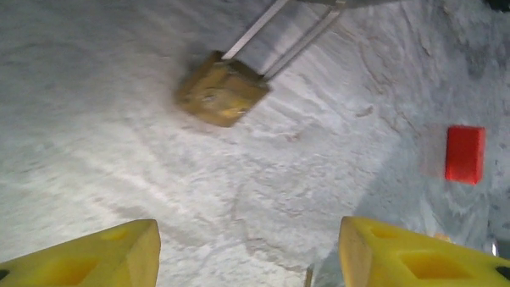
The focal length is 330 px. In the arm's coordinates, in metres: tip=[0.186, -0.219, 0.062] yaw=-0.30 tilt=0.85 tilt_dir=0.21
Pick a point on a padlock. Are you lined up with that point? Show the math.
Padlock: at (224, 89)
Spot straight below the gripper: (156, 194)
Error right in the image ~ 0.016 m
Error up in the image ~ 0.042 m
Image right, in the arm's axes = (cos(yaw), sin(yaw)) = (cos(-0.30), sin(-0.30)) = (0.955, -0.296)
Image up, in the arm's axes = (-sin(yaw), cos(yaw)) = (0.296, 0.955)
Move = error right * image right + error up * image up = 0.016 * (0.955, -0.296) + 0.042 * (0.296, 0.955) = (0.028, 0.035) m
Target = tip + move = (0.186, -0.219) + (0.028, 0.035) = (0.214, -0.184) m
Length of the move = sqrt(0.028**2 + 0.035**2) = 0.045 m
Lined up (within 0.02 m)? 0.045 >= 0.02, so no
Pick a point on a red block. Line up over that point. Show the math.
Red block: at (465, 148)
Spot straight below the gripper: (156, 194)
Error right in the image ~ 0.359 m
Error up in the image ~ -0.026 m (measured parallel to the ground, though from here the point appears above the landing spot)
Image right, in the arm's axes = (cos(yaw), sin(yaw)) = (cos(-0.30), sin(-0.30)) = (0.955, -0.296)
Image up, in the arm's axes = (-sin(yaw), cos(yaw)) = (0.296, 0.955)
Move = error right * image right + error up * image up = 0.359 * (0.955, -0.296) + (-0.026) * (0.296, 0.955) = (0.335, -0.131) m
Target = tip + move = (0.186, -0.219) + (0.335, -0.131) = (0.521, -0.350) m
Length of the move = sqrt(0.335**2 + (-0.131)**2) = 0.360 m
Lined up already (within 0.02 m)? 0.360 >= 0.02, so no
